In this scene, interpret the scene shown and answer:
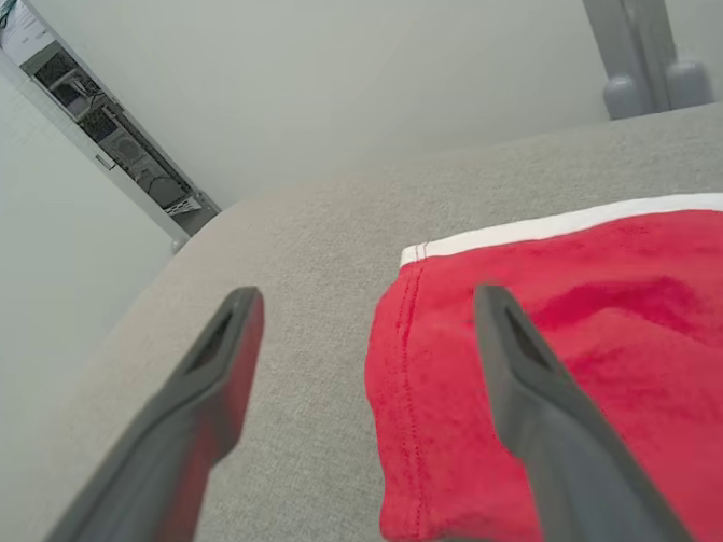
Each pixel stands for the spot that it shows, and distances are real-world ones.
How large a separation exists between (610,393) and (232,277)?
404 mm

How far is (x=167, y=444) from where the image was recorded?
72 millimetres

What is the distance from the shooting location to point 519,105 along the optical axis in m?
0.742

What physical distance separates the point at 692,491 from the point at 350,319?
9.36 inches

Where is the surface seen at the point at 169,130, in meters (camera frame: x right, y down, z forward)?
(-0.441, -0.324, 1.213)

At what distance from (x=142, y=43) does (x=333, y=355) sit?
3.056ft

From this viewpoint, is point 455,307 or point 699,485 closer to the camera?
point 699,485

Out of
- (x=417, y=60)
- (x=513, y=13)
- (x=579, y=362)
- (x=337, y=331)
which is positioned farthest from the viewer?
(x=417, y=60)

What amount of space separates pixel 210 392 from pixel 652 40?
2.243 feet

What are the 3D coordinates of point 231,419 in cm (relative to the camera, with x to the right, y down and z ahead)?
(-2.1, 2.4, 8.6)

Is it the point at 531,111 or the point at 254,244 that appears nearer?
the point at 254,244

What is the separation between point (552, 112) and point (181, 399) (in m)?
0.746

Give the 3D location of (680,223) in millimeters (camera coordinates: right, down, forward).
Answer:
(133, -20, 223)

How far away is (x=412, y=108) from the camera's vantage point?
0.837m

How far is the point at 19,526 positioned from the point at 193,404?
1.646 ft

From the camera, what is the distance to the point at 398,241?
40.3cm

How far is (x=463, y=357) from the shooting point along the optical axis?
22.6 cm

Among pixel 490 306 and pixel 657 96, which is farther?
pixel 657 96

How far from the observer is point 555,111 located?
72.5 cm

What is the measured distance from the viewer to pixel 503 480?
0.632ft

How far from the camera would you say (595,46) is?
2.075 ft

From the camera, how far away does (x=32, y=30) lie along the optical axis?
1239 mm

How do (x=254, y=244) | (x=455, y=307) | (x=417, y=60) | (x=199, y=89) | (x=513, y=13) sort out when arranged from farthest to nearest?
(x=199, y=89) > (x=417, y=60) > (x=513, y=13) > (x=254, y=244) > (x=455, y=307)
